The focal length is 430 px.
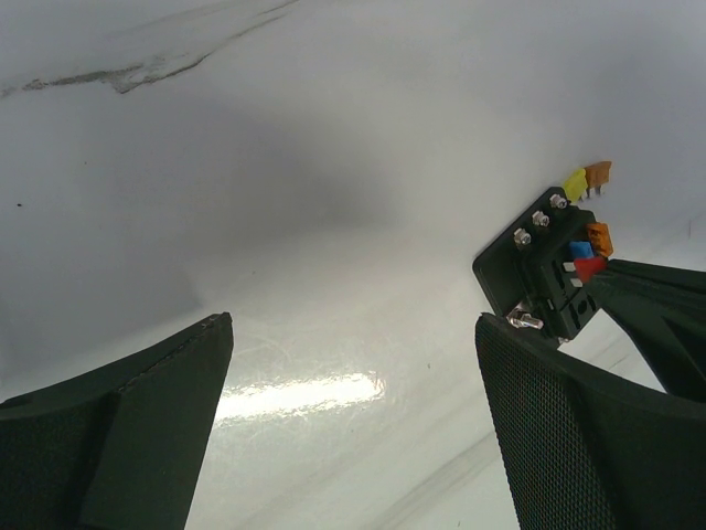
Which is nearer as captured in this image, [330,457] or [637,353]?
[330,457]

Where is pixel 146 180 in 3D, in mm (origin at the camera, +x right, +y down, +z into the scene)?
(-69, -29, 143)

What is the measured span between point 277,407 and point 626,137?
0.809ft

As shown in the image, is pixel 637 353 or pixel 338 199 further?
pixel 637 353

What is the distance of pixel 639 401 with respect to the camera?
7.2cm

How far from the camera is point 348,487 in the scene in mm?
206

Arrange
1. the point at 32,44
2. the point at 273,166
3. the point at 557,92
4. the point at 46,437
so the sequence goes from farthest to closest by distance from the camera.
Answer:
the point at 557,92, the point at 273,166, the point at 32,44, the point at 46,437

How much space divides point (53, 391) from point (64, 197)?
7.8 centimetres

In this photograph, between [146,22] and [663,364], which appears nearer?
[146,22]

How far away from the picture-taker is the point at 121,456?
0.080m

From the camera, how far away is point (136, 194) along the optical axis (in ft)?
0.467

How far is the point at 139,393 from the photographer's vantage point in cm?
8.6

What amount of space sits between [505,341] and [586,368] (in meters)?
0.028

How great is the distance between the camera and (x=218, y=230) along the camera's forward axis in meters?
0.156

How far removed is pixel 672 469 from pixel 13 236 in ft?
0.551

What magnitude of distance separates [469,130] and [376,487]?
179 mm

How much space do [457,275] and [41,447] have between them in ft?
0.591

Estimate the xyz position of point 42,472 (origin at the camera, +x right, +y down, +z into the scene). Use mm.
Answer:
(-44, 29, 61)

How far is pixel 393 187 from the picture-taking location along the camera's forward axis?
7.33 inches

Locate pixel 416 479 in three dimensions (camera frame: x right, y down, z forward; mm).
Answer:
(34, 112, 227)

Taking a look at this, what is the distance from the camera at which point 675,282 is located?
165 mm

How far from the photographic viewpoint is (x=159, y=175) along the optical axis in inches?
5.68

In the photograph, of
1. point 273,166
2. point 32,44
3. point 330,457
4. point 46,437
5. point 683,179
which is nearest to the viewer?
point 46,437
